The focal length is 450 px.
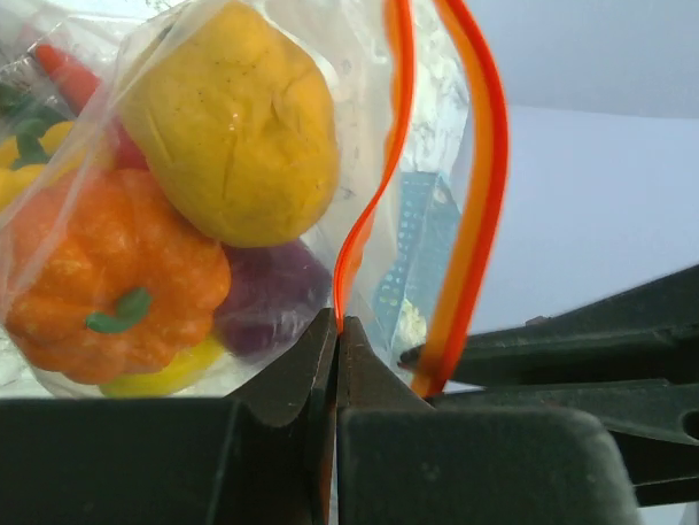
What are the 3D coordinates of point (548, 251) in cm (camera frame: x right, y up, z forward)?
(39.7, 2.3, 89.0)

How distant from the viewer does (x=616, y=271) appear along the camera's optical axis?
2.743 feet

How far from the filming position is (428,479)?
1.15 inches

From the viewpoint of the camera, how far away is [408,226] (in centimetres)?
59.9

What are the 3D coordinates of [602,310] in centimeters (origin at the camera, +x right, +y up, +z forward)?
(8.1, -1.6, 14.2)

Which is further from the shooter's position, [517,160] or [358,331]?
[517,160]

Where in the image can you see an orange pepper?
(111, 271)

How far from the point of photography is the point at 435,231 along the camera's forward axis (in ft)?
2.586

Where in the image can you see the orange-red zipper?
(476,201)

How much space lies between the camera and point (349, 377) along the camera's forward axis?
88 mm

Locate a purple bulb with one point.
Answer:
[272, 296]

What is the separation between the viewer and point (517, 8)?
74.2cm

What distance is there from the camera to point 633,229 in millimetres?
845

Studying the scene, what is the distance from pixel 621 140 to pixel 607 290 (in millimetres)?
310

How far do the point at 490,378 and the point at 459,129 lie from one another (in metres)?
0.893

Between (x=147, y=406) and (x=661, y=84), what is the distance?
100.5 cm

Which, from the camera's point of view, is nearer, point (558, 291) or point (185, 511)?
point (185, 511)

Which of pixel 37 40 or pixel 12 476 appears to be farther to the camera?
pixel 37 40

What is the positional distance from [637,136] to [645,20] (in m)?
0.266

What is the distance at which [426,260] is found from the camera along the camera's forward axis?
781 millimetres
